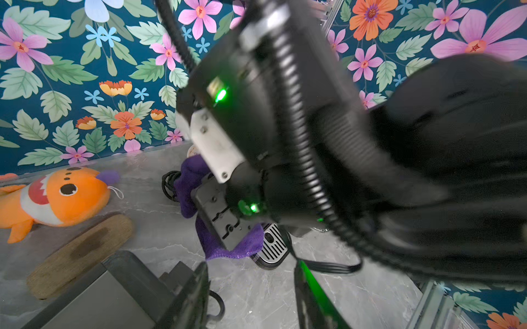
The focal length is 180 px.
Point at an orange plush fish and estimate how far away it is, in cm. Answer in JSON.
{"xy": [63, 199], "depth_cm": 32.6}
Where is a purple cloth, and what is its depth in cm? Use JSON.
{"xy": [195, 169], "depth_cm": 23.2}
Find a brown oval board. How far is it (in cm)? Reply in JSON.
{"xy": [74, 259], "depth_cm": 32.5}
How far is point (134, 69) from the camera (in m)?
0.419
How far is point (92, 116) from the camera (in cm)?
43.7
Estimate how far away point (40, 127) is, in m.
0.396
